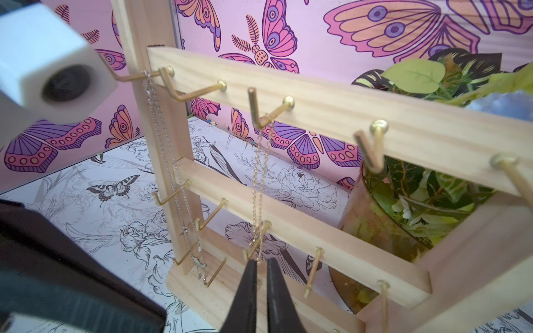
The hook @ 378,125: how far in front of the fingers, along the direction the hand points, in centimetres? Around 1.2 cm
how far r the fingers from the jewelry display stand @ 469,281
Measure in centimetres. Around 9.3 cm
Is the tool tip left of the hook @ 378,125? Yes
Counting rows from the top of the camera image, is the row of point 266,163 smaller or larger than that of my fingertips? Smaller
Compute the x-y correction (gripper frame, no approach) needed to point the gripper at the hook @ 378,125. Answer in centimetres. 4.6 cm to the right, 6.7 cm up
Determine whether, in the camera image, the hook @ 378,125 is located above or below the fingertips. Above
